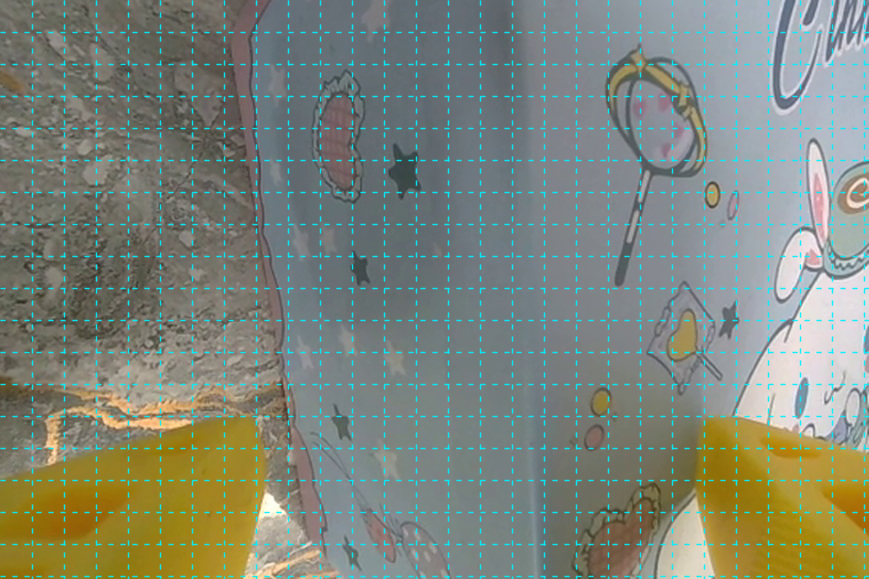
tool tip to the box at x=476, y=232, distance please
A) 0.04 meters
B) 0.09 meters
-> A) 0.04 meters
